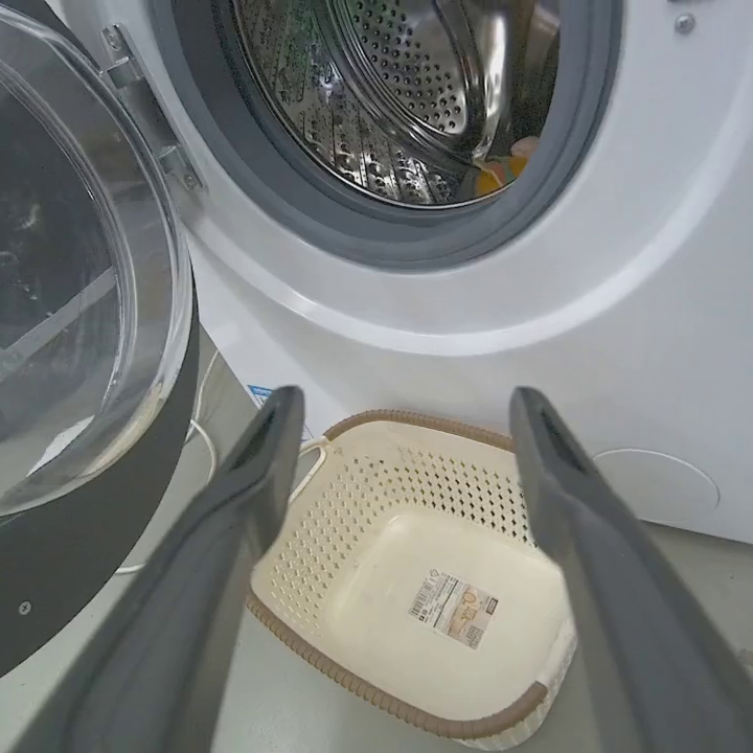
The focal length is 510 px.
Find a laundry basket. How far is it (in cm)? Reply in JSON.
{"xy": [397, 492], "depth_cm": 61.4}
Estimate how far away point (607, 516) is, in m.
0.078
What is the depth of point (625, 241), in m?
0.333
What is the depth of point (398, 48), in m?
0.677
